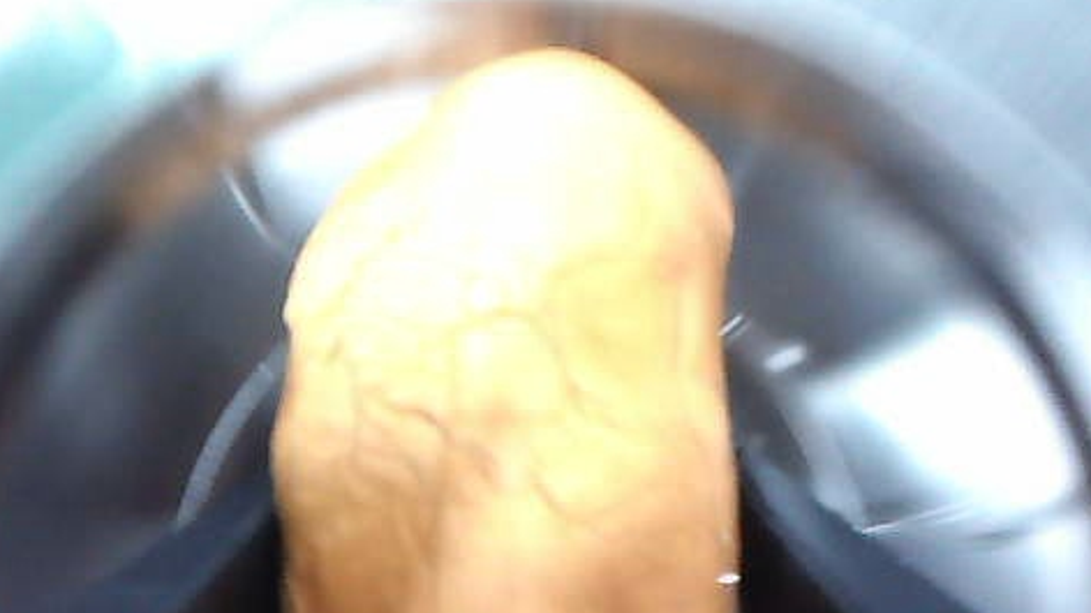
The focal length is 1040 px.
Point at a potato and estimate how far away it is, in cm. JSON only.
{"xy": [505, 454], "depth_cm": 8.9}
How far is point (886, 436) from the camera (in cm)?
13.9
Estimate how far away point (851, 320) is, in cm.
13.3
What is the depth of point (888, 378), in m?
0.134
